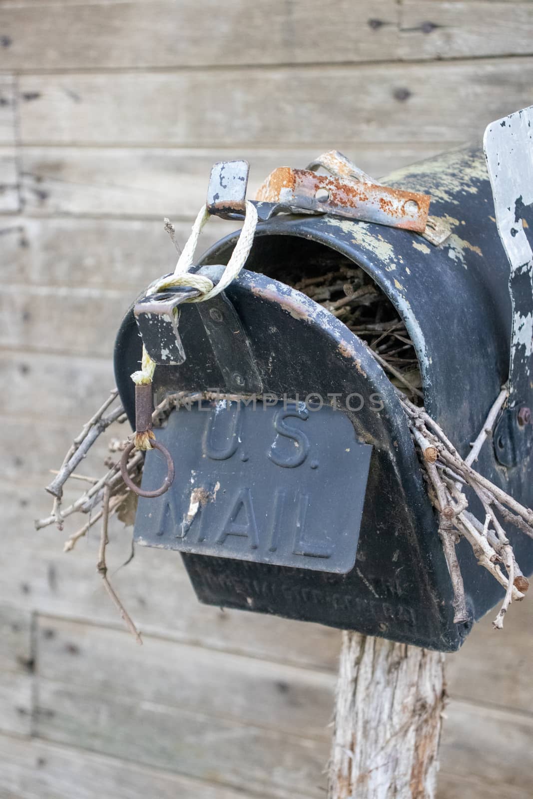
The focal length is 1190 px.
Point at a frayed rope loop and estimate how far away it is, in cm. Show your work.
Position in the image: (201, 279)
Endpoints: (143, 447), (249, 199)
Size in the image = sqrt((249 - 143)^2 + (447 - 199)^2) = 270 px
Actual size ≈ 15.4 cm
Distance from the camera = focal length * actual size / size in the image = 1190 * 15.4 / 270 = 67.9 cm
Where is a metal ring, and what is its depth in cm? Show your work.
Position in the image: (138, 488)
Endpoints: (121, 460), (172, 482)
Size in the image = sqrt((172 - 121)^2 + (482 - 460)^2) = 56 px
Actual size ≈ 3.3 cm
Distance from the camera = focal length * actual size / size in the image = 1190 * 3.3 / 56 = 70.1 cm
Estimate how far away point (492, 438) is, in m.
0.771
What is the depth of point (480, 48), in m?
1.076
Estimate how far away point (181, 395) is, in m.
0.761
